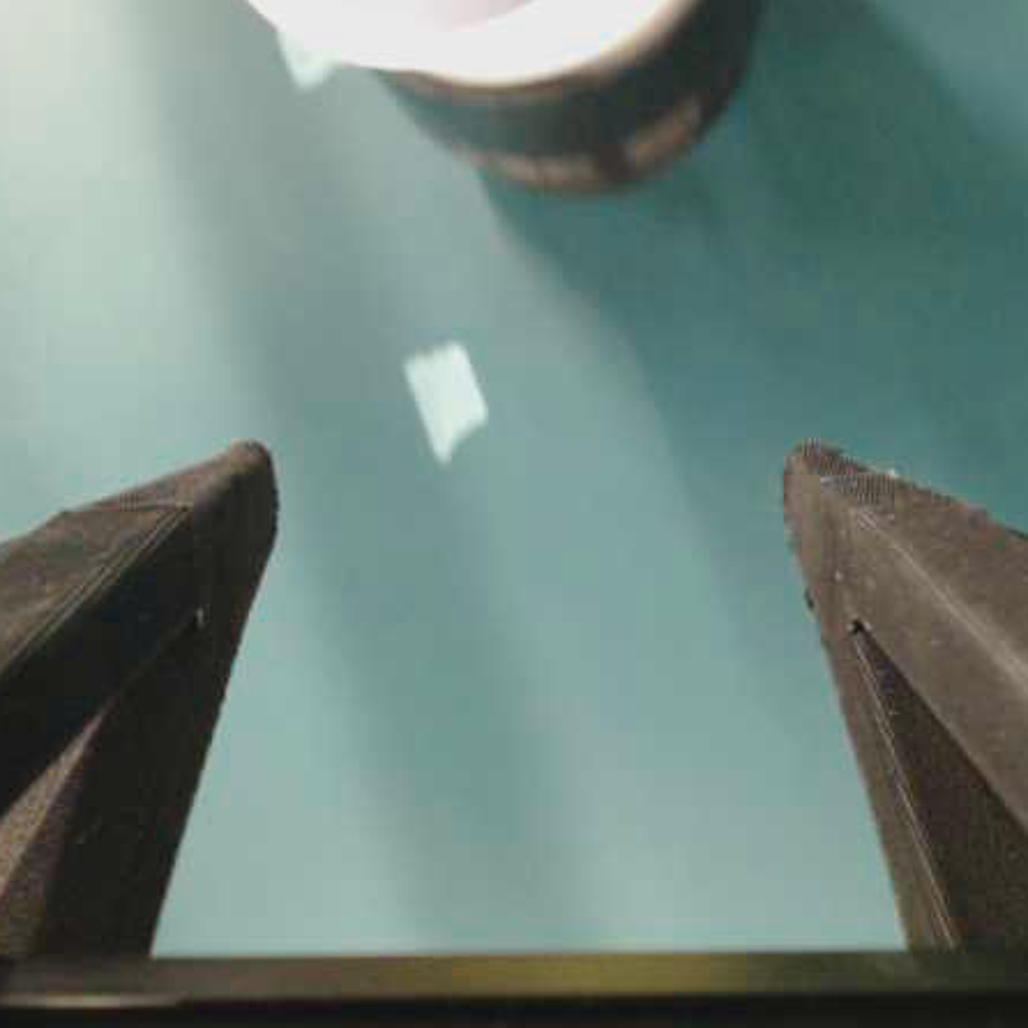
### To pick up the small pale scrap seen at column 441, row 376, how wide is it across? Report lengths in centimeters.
Approximately 1.2 centimeters.

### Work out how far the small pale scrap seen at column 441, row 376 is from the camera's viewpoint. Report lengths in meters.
Roughly 0.283 meters.

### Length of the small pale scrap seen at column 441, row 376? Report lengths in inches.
Maybe 0.7 inches.

